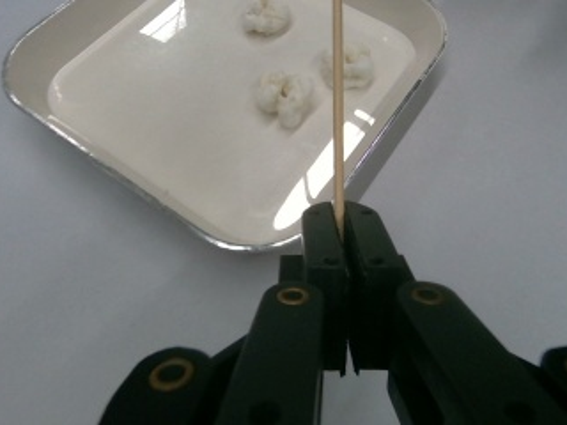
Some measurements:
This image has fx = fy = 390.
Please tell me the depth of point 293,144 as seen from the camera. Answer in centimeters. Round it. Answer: 16 cm.
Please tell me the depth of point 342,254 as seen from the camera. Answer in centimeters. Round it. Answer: 8 cm.
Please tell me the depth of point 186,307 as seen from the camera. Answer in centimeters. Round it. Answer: 14 cm.
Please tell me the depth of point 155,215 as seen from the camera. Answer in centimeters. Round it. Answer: 15 cm.
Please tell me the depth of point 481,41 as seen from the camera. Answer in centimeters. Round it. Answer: 19 cm.
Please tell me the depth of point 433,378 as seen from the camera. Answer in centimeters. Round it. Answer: 5 cm.
